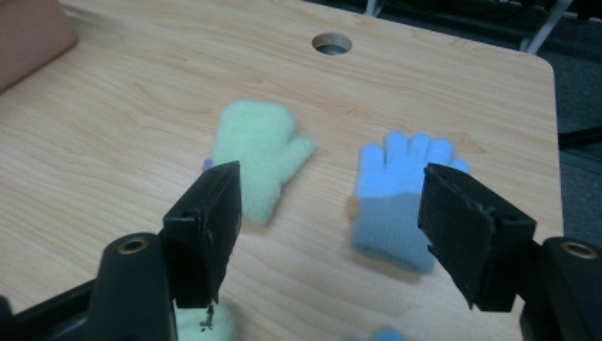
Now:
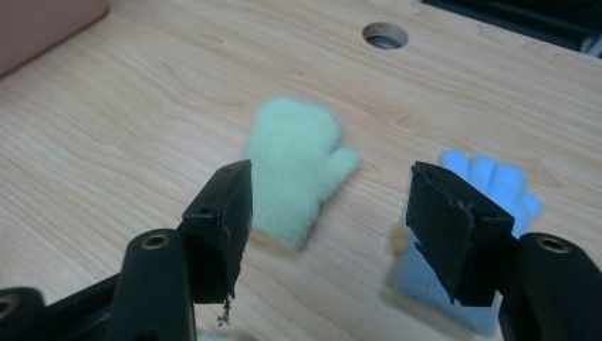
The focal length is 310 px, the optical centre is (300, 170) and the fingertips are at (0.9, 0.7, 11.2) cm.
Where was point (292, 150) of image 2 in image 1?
[254, 142]
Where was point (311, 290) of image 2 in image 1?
[280, 257]
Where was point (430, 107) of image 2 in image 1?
[374, 99]
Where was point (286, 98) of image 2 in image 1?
[246, 101]
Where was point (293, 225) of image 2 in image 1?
[258, 202]
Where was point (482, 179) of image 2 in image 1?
[419, 153]
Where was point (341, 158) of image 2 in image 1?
[298, 146]
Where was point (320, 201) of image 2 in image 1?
[281, 181]
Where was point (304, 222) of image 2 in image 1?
[268, 200]
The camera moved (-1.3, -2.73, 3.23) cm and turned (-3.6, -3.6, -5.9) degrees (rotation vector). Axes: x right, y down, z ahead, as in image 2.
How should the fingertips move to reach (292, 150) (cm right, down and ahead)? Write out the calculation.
In image 1: (254, 142)
Lens distortion: small
Without the rotation = (254, 142) rotated by (3.6, 3.6, 5.9) degrees = (278, 119)
Disparity in y = 119 - 150 = -31 px
Pixels from centre = 119 - 170 = -51 px
Depth = (focal length * move down - pixels from centre * move ahead) / disparity = (310 * (-2.73) - (-51) * 3.23) / (-31) = (-846.3 - (-164.73)) / (-31) = -681.57 / (-31) = 22.0 cm
Right of the camera = (x - centre x) * depth / focal length = (292 - 300) * 22.0 / 310 = -0.6 cm
Down from the camera = (y - centre y) * depth / focal length = (150 - 170) * 22.0 / 310 = -1.4 cm
From the fingertips = (right, down, depth) - fingertips = (-0.6, -1.4, 22.0) - (0.9, 0.7, 11.2) = (-1.5, -2.1, 10.8) cm
Between the fingers? no
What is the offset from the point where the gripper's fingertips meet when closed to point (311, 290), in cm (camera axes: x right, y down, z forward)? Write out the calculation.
In image 1: (280, 257)
Lens distortion: small
Without the rotation = (280, 257) rotated by (3.6, 3.6, 5.9) degrees = (292, 235)
Disparity in y = 235 - 290 = -55 px
Pixels from centre = 235 - 170 = 65 px
Depth = (focal length * move down - pixels from centre * move ahead) / disparity = (310 * (-2.73) - 65 * 3.23) / (-55) = (-846.3 - 209.95) / (-55) = -1056.25 / (-55) = 19.2 cm
Right of the camera = (x - centre x) * depth / focal length = (311 - 300) * 19.2 / 310 = 0.7 cm
Down from the camera = (y - centre y) * depth / focal length = (290 - 170) * 19.2 / 310 = 7.4 cm
From the fingertips = (right, down, depth) - fingertips = (0.7, 7.4, 19.2) - (0.9, 0.7, 11.2) = (-0.2, 6.7, 8.0) cm
Between the fingers? no
